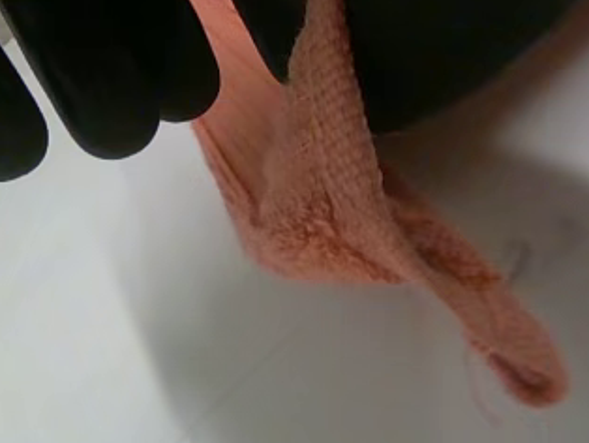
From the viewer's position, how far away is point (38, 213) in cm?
30.7

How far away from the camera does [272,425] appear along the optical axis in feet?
0.52

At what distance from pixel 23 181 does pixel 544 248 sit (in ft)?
0.88

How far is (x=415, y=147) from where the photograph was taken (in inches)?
7.14

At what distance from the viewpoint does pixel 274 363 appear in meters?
0.17

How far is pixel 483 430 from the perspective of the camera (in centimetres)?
13.1

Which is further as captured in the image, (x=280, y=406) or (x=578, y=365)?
(x=280, y=406)

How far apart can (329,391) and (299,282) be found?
0.03 m

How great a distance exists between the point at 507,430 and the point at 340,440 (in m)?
0.03

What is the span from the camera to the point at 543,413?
127mm

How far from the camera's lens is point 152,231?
0.773 ft

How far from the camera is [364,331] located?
15.9 cm

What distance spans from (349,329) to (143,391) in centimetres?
6.2

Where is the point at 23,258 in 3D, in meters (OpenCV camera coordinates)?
(-0.109, 0.015, 0.288)

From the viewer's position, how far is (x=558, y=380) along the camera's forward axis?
0.13 m

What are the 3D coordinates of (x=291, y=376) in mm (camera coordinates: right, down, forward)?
(-1, 33, 163)

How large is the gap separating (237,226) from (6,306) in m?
0.13

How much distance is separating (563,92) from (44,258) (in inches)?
7.62

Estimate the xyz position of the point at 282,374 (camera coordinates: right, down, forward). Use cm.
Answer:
(-0.3, 3.3, 16.5)
